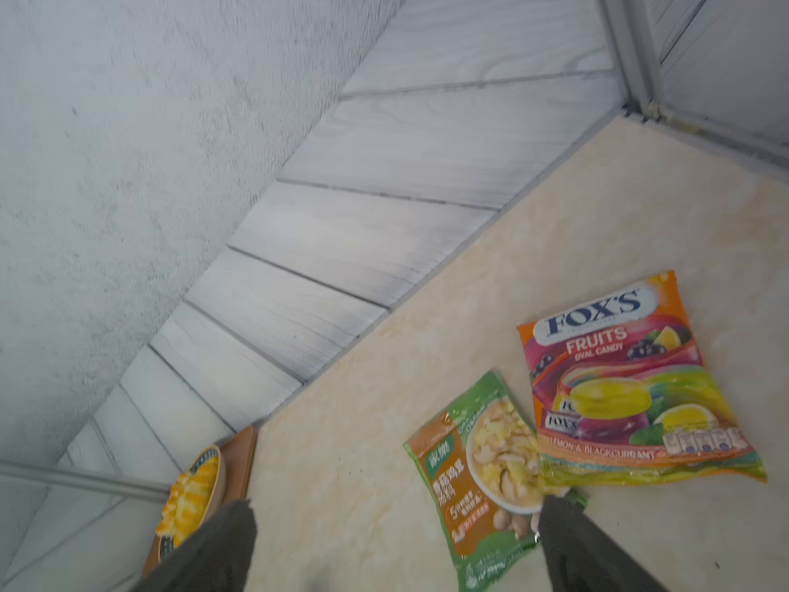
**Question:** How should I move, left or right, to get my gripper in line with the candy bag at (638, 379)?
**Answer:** right

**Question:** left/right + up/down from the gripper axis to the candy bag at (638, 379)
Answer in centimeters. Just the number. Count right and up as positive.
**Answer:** [17.2, -5.8]

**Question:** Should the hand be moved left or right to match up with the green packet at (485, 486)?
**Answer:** right

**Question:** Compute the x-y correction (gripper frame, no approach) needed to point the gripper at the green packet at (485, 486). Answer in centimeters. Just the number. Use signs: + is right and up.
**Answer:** [7.6, -17.3]

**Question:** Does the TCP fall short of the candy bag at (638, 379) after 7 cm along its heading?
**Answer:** Yes

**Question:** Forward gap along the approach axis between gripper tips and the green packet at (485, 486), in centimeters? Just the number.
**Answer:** 14.0

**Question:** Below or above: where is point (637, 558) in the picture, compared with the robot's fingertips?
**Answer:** Below

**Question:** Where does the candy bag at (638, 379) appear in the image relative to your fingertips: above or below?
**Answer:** Above

